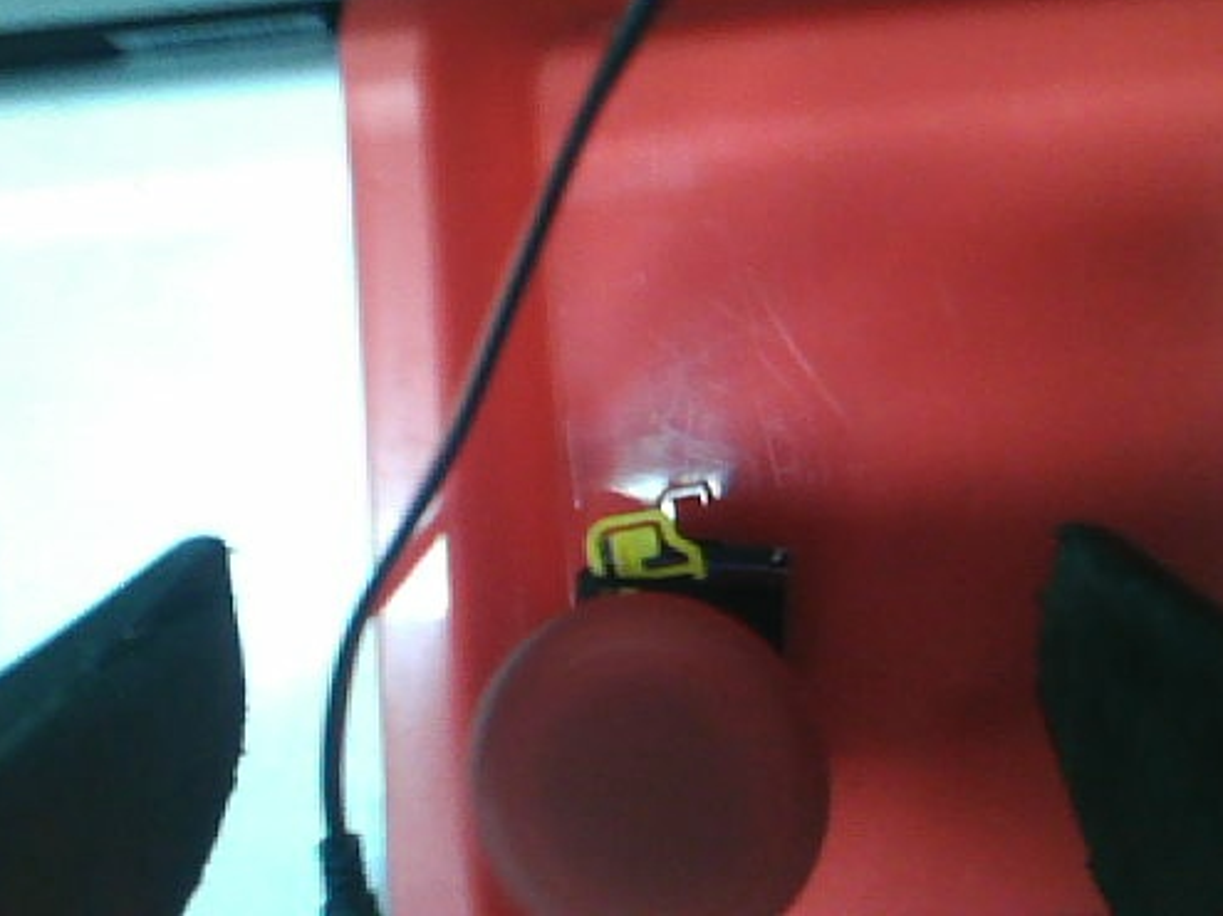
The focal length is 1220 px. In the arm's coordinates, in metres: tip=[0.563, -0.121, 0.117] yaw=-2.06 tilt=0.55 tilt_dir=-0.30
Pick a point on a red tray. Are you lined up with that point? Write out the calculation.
Red tray: pixel (981, 236)
Going straight down, the gripper lands at: (684, 616)
Gap right in the image ≈ 0.043 m
Gap up in the image ≈ 0.055 m
Image right, in the arm's axes = (cos(yaw), sin(yaw)) = (cos(-2.06), sin(-2.06)) = (-0.470, -0.883)
Image up, in the arm's axes = (-sin(yaw), cos(yaw)) = (0.883, -0.470)
Move = gap right × image right + gap up × image up = 0.043 × (-0.470, -0.883) + 0.055 × (0.883, -0.470) = (0.028, -0.064) m
New position = tip + move = (0.563, -0.121) + (0.028, -0.064) = (0.591, -0.185) m
Length of the move = √(0.028² + (-0.064)²) = 0.070 m
Lined up (within 0.02 m)? 0.070 ≥ 0.02, so no
